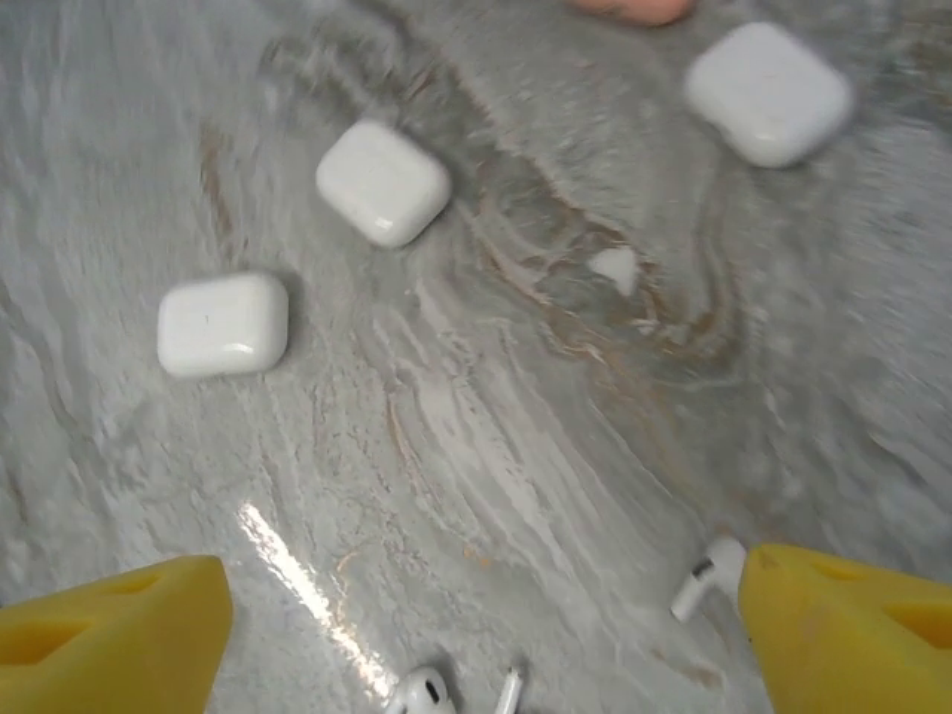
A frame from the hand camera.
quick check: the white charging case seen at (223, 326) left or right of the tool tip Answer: Left.
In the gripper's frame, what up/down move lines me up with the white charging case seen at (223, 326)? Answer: Down: 2.1 cm.
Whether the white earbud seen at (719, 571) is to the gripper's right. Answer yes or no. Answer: Yes.
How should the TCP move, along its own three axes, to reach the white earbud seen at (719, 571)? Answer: Right: 7.8 cm; down: 7.1 cm; forward: 7.1 cm.
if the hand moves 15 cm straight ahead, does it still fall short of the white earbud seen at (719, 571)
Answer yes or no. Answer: No.
